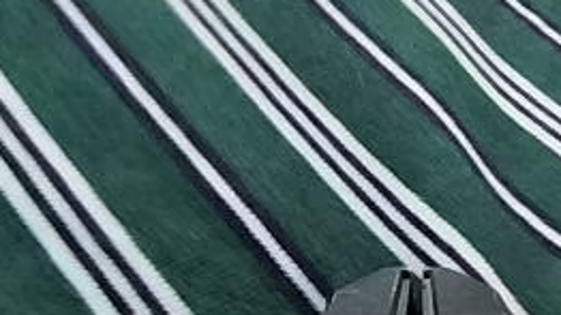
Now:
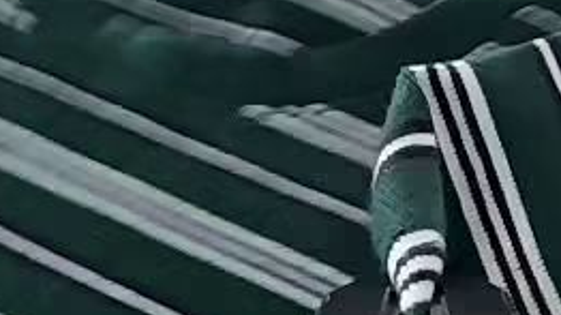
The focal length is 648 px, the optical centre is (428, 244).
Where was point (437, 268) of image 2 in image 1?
moved
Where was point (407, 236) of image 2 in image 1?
moved
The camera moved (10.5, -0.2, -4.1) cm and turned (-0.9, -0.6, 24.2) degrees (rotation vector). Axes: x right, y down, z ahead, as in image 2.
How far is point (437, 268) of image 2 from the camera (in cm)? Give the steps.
Match in image 1: it moved, so can't triangulate
Depth by eye: about 9.4 cm
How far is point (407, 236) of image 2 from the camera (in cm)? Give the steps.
Match in image 1: it moved, so can't triangulate
Depth by eye: about 9.8 cm
